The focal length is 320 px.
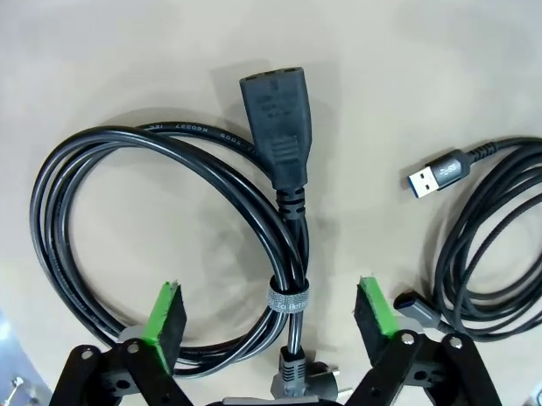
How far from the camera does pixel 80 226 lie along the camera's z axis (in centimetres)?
14.9

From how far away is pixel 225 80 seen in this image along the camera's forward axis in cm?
12.7

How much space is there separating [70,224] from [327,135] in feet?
0.461

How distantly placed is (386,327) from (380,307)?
1.2 cm

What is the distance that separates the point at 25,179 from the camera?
0.448 feet

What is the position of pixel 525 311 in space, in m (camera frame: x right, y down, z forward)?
(0.200, 0.085, 0.181)

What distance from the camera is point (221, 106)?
131 millimetres

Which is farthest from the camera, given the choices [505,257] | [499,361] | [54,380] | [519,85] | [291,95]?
[499,361]

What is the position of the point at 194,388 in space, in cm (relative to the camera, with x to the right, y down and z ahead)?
(-5.6, 13.7, 20.2)

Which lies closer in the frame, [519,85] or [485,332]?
[519,85]

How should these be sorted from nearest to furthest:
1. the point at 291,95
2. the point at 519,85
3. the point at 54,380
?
the point at 291,95 → the point at 519,85 → the point at 54,380

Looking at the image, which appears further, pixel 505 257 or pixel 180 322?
pixel 505 257

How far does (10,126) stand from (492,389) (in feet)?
0.767

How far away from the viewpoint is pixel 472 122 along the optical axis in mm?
137

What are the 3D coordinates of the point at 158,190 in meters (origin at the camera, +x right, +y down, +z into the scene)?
(-0.053, -0.006, 0.144)

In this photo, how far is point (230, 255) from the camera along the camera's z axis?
0.521 feet

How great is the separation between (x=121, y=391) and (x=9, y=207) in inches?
5.17

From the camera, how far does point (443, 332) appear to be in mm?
179

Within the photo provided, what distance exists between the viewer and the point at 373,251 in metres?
0.162

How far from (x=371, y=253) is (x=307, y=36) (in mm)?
112

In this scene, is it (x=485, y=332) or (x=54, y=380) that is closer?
(x=485, y=332)

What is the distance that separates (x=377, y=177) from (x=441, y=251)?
0.056 meters

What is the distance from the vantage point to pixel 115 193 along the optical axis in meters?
0.143
